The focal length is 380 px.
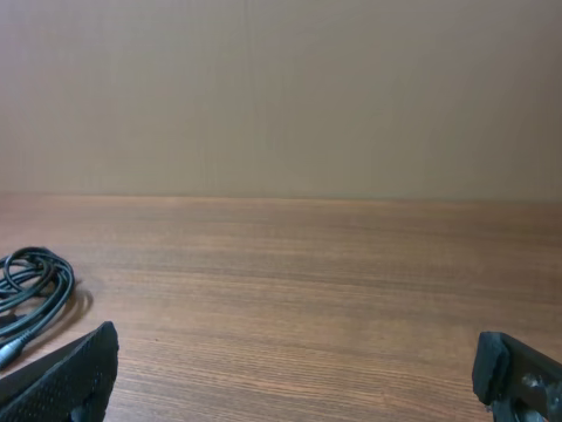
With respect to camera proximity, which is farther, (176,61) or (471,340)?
(176,61)

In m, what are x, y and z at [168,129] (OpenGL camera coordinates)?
(-0.192, 0.139, -0.660)

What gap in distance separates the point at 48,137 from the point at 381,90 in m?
0.612

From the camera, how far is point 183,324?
15.26 inches

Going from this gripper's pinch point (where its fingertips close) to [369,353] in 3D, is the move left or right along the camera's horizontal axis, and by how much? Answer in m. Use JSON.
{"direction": "right", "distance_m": 0.073}

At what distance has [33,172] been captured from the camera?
0.779 m

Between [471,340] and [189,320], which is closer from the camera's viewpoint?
[471,340]

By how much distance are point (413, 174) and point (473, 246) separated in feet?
0.542

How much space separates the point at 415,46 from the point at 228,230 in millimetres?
368

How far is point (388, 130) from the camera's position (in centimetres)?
56.7

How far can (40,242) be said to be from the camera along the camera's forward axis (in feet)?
1.945

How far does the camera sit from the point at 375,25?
50.8cm

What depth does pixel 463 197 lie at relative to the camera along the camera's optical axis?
0.581 m

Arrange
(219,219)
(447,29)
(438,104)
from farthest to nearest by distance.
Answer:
(219,219) > (438,104) > (447,29)

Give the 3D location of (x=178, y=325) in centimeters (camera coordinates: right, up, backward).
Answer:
(-10.2, -11.5, -38.8)

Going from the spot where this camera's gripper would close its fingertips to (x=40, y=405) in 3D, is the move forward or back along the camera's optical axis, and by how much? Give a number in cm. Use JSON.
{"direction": "back", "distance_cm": 2.4}

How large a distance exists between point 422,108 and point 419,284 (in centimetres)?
27.1

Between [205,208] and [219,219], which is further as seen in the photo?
[205,208]

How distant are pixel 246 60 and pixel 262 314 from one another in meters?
0.382

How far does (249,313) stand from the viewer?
392 mm

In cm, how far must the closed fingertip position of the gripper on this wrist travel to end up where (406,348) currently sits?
26.9

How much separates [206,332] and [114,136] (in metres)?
0.465

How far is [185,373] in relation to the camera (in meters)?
0.330

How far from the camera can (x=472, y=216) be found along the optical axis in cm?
53.3

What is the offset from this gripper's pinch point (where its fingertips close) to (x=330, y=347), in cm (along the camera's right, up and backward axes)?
(4.0, -8.8, -24.3)

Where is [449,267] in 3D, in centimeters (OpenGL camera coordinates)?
(19.5, -6.6, -42.8)

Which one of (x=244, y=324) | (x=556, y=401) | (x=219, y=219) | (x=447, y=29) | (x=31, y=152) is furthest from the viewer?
(x=31, y=152)
